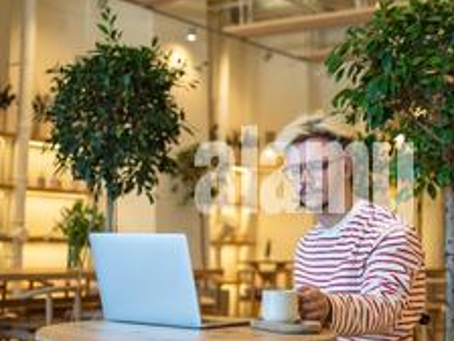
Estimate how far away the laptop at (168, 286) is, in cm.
205.5
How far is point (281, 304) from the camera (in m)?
2.062
